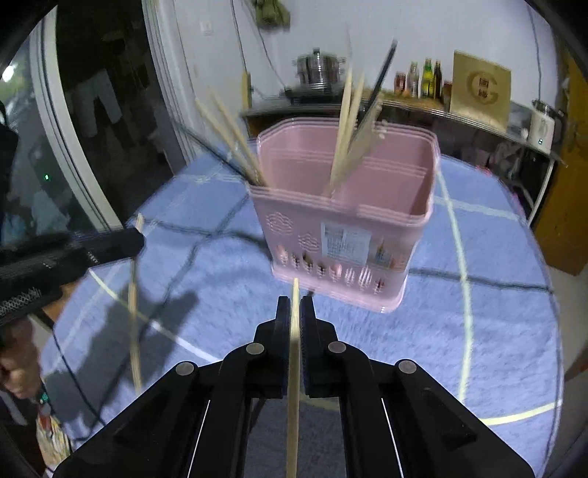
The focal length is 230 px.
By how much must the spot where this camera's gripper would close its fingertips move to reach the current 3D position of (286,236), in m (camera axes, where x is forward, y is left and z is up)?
(0.070, 0.006, 0.046)

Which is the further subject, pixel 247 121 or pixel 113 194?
pixel 113 194

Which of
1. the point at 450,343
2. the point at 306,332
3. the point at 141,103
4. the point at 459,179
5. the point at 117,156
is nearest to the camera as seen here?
the point at 306,332

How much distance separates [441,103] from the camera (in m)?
0.818

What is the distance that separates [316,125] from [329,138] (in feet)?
0.060

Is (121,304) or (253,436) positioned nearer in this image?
(253,436)

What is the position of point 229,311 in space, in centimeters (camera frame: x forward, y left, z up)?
(22.5, 6.6, -6.7)

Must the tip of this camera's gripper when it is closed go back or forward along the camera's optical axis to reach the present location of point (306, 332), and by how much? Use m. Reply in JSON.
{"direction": "back", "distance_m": 0.040}

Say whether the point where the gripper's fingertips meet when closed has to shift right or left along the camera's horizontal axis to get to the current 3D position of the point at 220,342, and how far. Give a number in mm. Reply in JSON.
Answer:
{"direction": "left", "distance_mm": 72}

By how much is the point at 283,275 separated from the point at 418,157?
18.2cm

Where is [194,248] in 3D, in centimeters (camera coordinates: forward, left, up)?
(29.8, 13.7, -0.1)

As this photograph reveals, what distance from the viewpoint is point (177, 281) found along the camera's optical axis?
0.261 m

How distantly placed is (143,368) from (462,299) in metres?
0.351

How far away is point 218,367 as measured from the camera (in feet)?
0.236

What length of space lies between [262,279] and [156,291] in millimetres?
148

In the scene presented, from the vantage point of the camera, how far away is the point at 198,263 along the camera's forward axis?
27.7 centimetres

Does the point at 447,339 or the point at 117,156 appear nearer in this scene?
the point at 447,339

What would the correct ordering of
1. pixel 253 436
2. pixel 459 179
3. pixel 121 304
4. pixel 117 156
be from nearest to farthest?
pixel 253 436 < pixel 121 304 < pixel 459 179 < pixel 117 156

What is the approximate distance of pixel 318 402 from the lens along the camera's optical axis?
0.492 ft

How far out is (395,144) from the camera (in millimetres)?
176

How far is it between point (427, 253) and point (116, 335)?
1.336ft

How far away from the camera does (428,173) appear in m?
0.136

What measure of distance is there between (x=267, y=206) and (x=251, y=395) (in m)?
0.143

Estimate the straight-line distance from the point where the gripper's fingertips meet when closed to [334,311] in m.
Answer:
0.091

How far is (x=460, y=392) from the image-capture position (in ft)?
0.402

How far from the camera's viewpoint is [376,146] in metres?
0.187

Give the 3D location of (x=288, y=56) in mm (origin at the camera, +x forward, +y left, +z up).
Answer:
(1156, 30, 1322)
